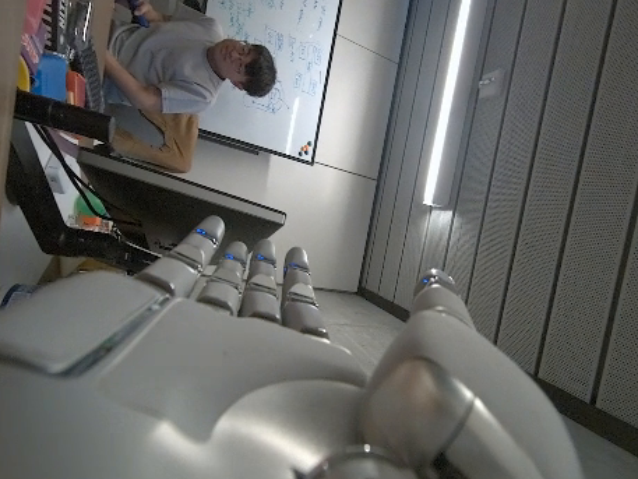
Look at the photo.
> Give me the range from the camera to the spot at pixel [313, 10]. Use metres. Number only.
1.90
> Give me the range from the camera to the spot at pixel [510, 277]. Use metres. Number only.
1.36
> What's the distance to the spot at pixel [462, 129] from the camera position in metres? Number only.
1.72
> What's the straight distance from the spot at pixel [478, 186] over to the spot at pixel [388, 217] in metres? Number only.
0.74
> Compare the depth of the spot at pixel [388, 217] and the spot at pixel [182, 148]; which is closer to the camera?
spot at pixel [182, 148]
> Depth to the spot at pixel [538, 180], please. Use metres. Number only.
1.31
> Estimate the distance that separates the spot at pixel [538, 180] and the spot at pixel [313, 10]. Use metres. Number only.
1.55
